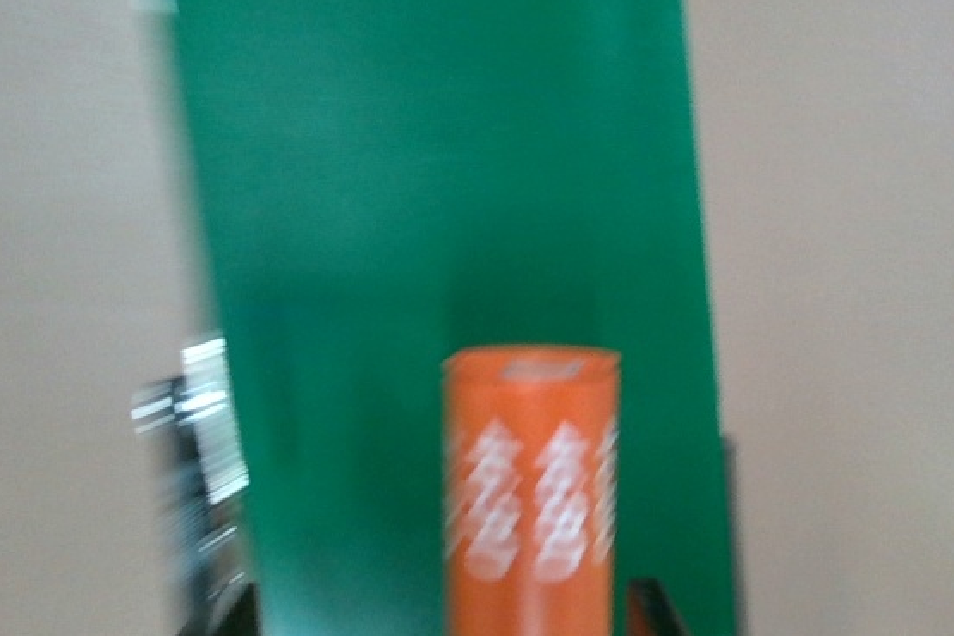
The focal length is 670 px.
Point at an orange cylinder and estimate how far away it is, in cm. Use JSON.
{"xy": [525, 513], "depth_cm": 15.6}
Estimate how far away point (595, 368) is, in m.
0.162
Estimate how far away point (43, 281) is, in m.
0.238
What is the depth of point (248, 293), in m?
0.186
